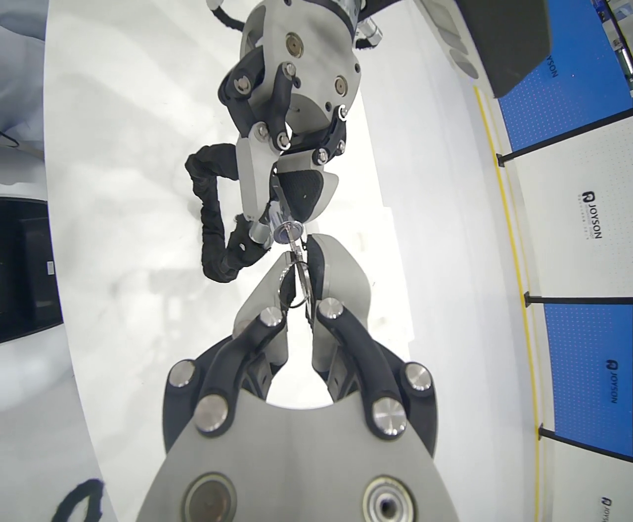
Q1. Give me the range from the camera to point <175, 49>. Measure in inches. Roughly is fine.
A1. 15

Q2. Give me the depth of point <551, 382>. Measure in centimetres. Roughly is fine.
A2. 222

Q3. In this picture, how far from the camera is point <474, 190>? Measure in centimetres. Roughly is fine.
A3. 193

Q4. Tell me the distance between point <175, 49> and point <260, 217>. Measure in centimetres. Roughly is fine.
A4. 44

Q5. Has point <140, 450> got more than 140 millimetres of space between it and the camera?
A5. Yes

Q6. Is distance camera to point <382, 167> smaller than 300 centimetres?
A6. Yes

